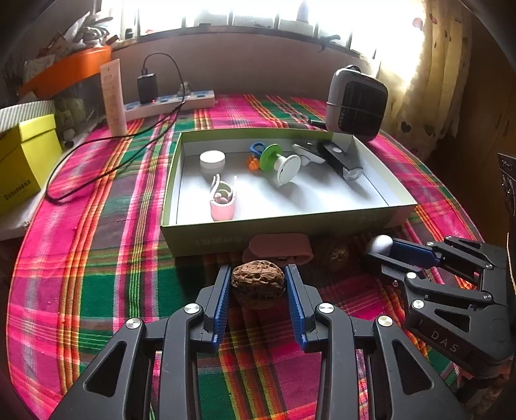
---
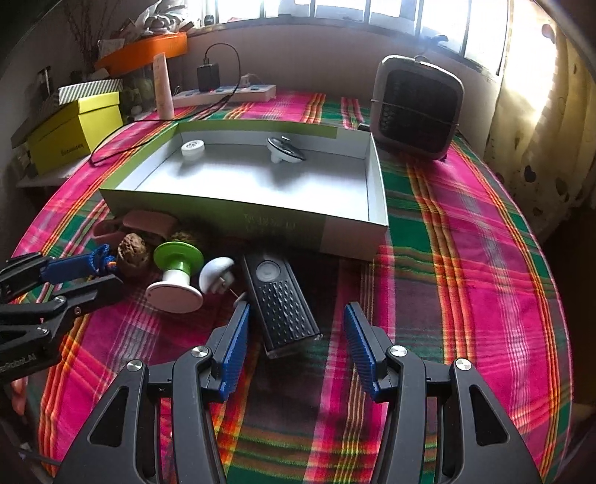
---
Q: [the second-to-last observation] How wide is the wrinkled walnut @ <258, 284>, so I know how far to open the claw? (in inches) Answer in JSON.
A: {"answer_in": 1.1}
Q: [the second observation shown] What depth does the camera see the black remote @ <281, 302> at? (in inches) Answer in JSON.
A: {"answer_in": 4.3}
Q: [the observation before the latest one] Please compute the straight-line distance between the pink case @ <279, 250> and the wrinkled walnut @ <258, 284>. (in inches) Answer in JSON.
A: {"answer_in": 1.4}
